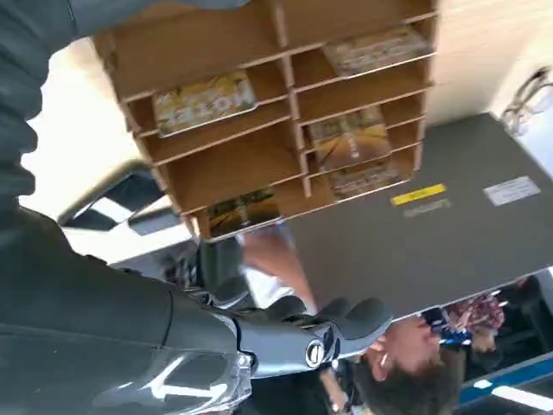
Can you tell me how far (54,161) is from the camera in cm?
39.1

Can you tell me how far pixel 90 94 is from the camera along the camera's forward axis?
325mm

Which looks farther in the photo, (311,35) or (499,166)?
(499,166)

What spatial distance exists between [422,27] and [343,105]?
0.069 metres

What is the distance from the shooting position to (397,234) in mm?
440

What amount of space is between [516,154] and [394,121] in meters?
0.289

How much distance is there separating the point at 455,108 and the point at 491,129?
0.056 meters

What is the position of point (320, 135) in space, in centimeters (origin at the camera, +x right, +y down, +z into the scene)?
(3.4, -5.4, 28.1)

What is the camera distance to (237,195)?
299mm

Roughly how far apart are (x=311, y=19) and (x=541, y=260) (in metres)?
0.372

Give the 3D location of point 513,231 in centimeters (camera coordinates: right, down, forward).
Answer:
(27.8, 2.8, 42.6)

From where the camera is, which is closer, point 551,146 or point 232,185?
point 232,185

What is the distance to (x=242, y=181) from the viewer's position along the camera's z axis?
0.303 meters

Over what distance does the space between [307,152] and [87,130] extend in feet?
0.730

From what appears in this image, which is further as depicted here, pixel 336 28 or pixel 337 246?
pixel 337 246

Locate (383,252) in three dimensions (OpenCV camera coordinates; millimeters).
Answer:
(125, 52, 433)

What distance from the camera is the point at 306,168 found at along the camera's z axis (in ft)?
0.967

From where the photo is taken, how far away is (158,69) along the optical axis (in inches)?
8.85

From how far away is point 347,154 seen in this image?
0.919ft

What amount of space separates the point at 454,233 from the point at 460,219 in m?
0.022

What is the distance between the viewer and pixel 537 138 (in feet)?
1.890
